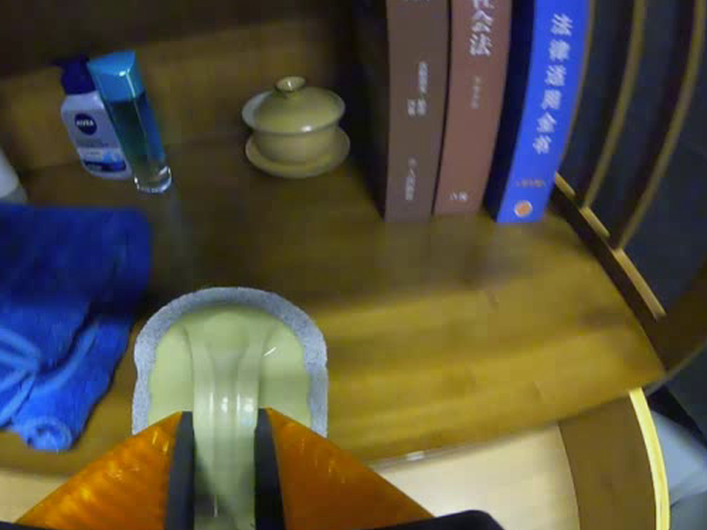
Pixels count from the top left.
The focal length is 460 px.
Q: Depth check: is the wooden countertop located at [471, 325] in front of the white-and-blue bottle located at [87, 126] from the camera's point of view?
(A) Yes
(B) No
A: A
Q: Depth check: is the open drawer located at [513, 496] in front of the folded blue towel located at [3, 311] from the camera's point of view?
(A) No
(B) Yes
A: A
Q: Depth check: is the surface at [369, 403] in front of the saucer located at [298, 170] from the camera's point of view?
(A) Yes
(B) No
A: A
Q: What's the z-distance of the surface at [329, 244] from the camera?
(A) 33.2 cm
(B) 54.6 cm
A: A
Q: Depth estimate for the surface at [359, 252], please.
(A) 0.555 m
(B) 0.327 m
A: B
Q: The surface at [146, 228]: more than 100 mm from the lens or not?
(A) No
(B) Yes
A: B
